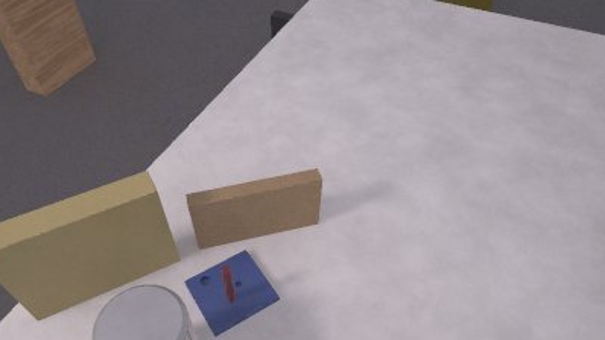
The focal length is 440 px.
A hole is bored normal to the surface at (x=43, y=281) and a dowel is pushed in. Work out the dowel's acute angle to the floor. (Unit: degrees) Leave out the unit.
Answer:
0
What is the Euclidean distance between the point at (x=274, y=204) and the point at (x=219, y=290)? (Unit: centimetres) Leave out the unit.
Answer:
11.1
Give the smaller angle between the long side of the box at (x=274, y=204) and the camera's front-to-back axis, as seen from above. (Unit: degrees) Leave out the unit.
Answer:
72
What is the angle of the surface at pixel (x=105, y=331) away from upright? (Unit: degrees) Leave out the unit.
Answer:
90
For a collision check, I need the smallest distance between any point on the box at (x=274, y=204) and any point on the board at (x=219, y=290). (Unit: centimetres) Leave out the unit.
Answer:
1.8
